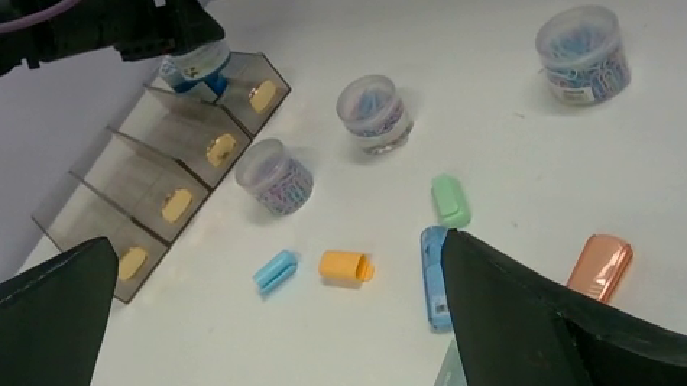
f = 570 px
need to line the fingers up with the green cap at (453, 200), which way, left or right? right
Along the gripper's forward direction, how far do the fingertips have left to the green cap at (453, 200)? 18.7 centimetres
